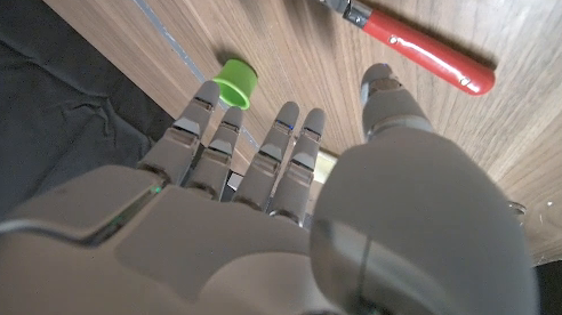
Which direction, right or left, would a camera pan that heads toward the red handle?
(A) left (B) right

B

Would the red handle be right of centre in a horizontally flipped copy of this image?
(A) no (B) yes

A

